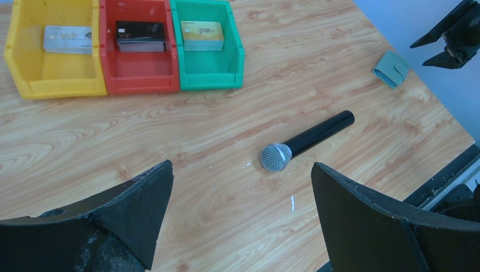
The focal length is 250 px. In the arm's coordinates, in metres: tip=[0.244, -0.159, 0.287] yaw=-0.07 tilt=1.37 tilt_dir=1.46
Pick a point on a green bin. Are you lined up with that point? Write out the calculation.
Green bin: at (198, 63)
Spot straight below the gripper: (206, 227)
Gap right in the image ≈ -0.042 m
Gap up in the image ≈ 0.323 m
Image right, in the arm's axes = (cos(yaw), sin(yaw)) = (cos(-0.07), sin(-0.07)) = (0.998, -0.070)
Image up, in the arm's axes = (-sin(yaw), cos(yaw)) = (0.070, 0.998)
Move = gap right · image right + gap up · image up = -0.042 · (0.998, -0.070) + 0.323 · (0.070, 0.998) = (-0.019, 0.325) m
Goal = tip + move = (0.244, -0.159) + (-0.019, 0.325) = (0.225, 0.166) m
Distance to move = √((-0.019)² + 0.325²) = 0.326 m
Lined up (within 0.02 m)? 0.326 ≥ 0.02, so no
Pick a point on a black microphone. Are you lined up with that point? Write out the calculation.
Black microphone: at (277, 155)
Spot straight below the gripper: (206, 227)
Gap right in the image ≈ 0.107 m
Gap up in the image ≈ 0.113 m
Image right, in the arm's axes = (cos(yaw), sin(yaw)) = (cos(-0.07), sin(-0.07)) = (0.998, -0.070)
Image up, in the arm's axes = (-sin(yaw), cos(yaw)) = (0.070, 0.998)
Move = gap right · image right + gap up · image up = 0.107 · (0.998, -0.070) + 0.113 · (0.070, 0.998) = (0.115, 0.105) m
Goal = tip + move = (0.244, -0.159) + (0.115, 0.105) = (0.359, -0.054) m
Distance to move = √(0.115² + 0.105²) = 0.156 m
Lined up (within 0.02 m)? 0.156 ≥ 0.02, so no
